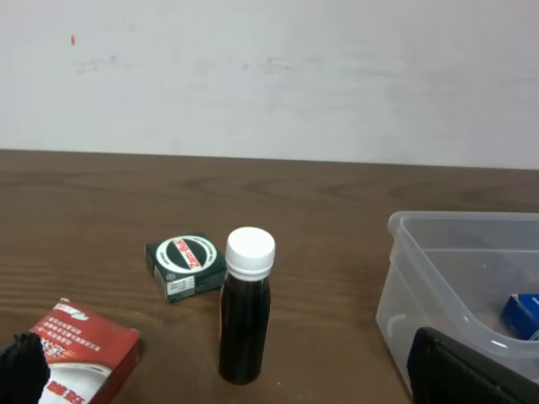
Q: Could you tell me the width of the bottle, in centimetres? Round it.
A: 3 centimetres.
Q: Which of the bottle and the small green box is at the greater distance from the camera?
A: The small green box.
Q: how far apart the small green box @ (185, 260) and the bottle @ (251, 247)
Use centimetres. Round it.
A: 13 centimetres.
